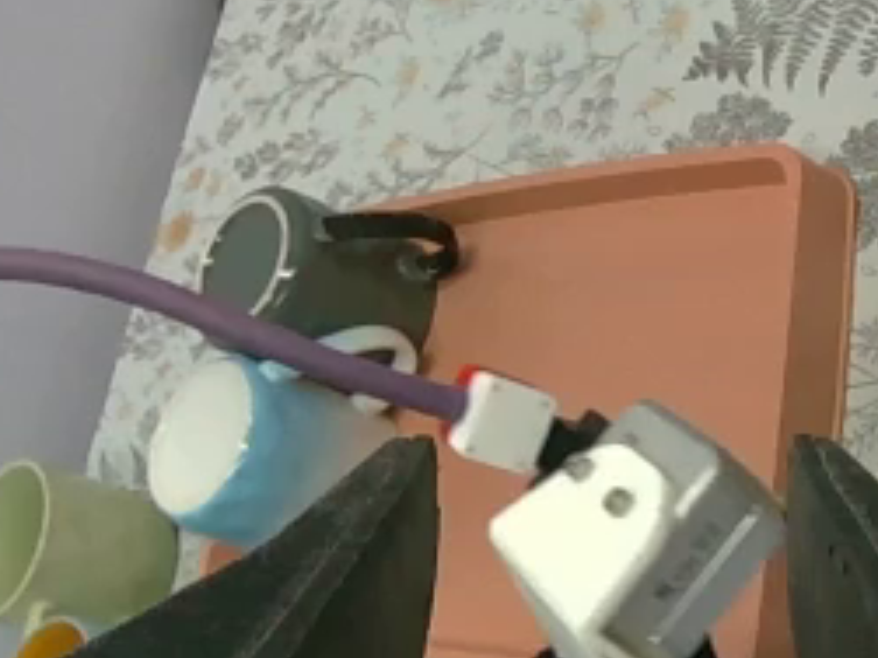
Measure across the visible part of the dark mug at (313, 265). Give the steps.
True span ≈ 11.0 cm
Endpoints: (212, 245), (435, 289)
Span in the image = √((435 - 212)² + (289 - 245)²) = 227 px
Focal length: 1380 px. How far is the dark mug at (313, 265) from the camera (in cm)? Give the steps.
Distance = focal length × true span / span in the image = 1380 × 11.0 / 227 = 66.9 cm
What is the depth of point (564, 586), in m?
0.263
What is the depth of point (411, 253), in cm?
67.6
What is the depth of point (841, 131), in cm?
59.8
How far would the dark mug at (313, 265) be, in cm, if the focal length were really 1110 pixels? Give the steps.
Distance = focal length × true span / span in the image = 1110 × 11.0 / 227 = 53.8 cm
